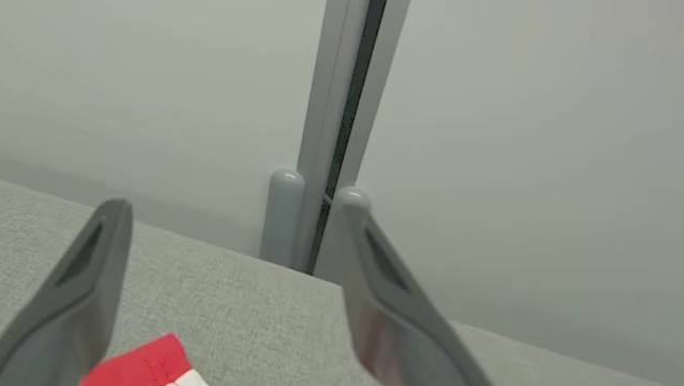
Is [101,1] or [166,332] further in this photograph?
[101,1]

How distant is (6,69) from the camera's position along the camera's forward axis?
561mm

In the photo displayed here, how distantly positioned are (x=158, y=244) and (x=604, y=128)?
1.256 ft

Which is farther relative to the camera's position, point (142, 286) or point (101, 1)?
point (101, 1)

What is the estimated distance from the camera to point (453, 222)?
1.872 ft

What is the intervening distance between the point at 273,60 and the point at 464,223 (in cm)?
25.5

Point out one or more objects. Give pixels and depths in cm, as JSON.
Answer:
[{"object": "grey partition post", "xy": [347, 28], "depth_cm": 47.3}]

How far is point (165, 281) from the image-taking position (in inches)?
10.70

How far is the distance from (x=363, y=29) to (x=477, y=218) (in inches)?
8.80

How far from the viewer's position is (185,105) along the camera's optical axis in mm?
541

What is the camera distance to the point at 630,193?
1.682 ft

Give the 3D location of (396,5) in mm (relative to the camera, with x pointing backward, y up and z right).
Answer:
(-452, 158, 44)

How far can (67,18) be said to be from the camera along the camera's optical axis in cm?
50.7

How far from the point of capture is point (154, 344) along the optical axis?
0.225m

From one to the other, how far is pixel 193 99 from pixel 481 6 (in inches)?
11.26

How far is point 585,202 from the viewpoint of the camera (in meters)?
0.527

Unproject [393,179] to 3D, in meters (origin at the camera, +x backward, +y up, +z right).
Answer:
(-0.553, 0.015, 0.050)
